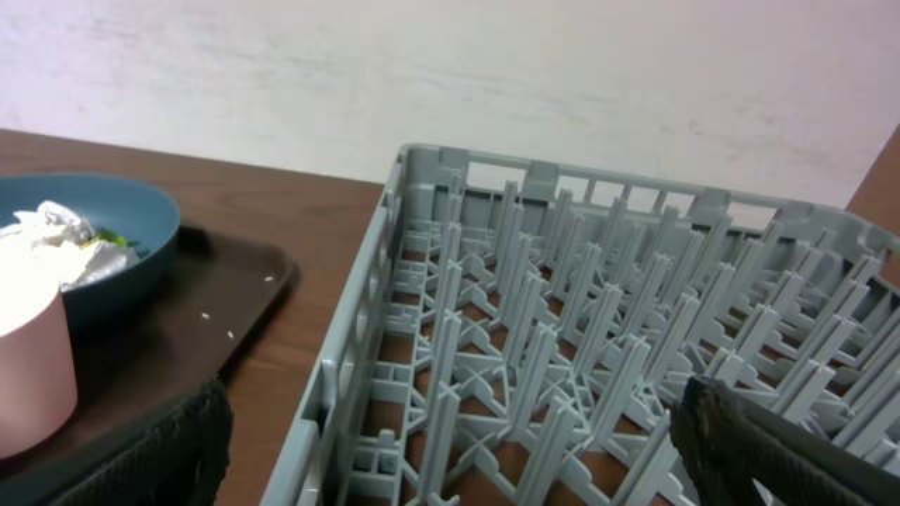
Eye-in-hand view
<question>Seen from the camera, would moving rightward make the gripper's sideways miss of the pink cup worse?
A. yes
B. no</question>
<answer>A</answer>
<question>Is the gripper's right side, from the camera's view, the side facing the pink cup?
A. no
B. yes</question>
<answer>A</answer>
